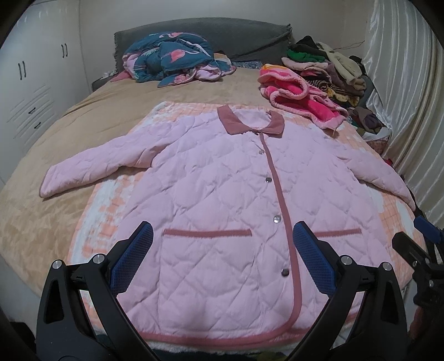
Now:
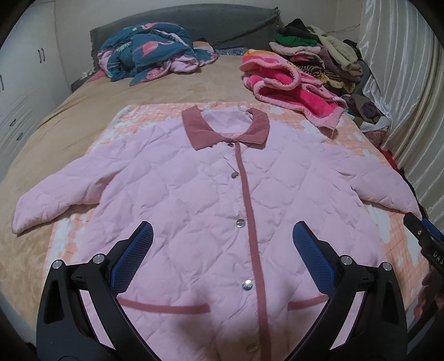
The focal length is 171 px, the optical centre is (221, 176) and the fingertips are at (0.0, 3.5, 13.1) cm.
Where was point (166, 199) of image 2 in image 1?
[212, 163]
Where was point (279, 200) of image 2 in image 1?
[294, 168]
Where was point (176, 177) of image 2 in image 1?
[217, 150]
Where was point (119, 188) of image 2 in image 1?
[171, 154]
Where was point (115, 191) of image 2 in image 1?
[168, 156]
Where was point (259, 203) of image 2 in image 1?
[280, 170]
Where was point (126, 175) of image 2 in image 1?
[176, 147]
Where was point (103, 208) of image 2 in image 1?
[158, 167]
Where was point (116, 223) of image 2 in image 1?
[171, 176]
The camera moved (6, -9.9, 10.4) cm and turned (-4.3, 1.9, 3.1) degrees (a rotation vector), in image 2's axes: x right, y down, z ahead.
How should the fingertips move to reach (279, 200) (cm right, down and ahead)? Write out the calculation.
Same point in image 1: (294, 168)
Lens distortion: small
With the camera's turn undone = (294, 168) rotated by (4.3, -1.9, -3.1) degrees = (287, 151)
Shift in y = 151 - 200 = -49 px
Pixels from centre = 151 - 176 = -25 px
Depth = (focal length * move down - pixels from centre * move ahead) / shift = (171 * (-9.9) - (-25) * 10.4) / (-49) = (-1692.9 - (-260)) / (-49) = -1432.9 / (-49) = 29.2 cm
Right of the camera: about 10.2 cm
Down from the camera: about 4.2 cm
From the fingertips = (right, down, depth) - fingertips = (10.2, 4.2, 29.2) - (0.0, 3.5, 13.1) = (10.2, 0.7, 16.1) cm
Between the fingers? no
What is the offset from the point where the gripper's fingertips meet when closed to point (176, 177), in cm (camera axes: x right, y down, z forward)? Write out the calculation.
Same point in image 1: (217, 150)
Lens distortion: small
With the camera's turn undone = (217, 150) rotated by (4.3, -1.9, -3.1) degrees = (209, 137)
Shift in y = 137 - 177 = -40 px
Pixels from centre = 137 - 176 = -39 px
Depth = (focal length * move down - pixels from centre * move ahead) / shift = (171 * (-9.9) - (-39) * 10.4) / (-40) = (-1692.9 - (-405.6)) / (-40) = -1287.3 / (-40) = 32.2 cm
Right of the camera: about -8.9 cm
Down from the camera: about 0.0 cm
From the fingertips = (right, down, depth) - fingertips = (-8.9, 0.0, 32.2) - (0.0, 3.5, 13.1) = (-8.9, -3.5, 19.1) cm
Between the fingers? no
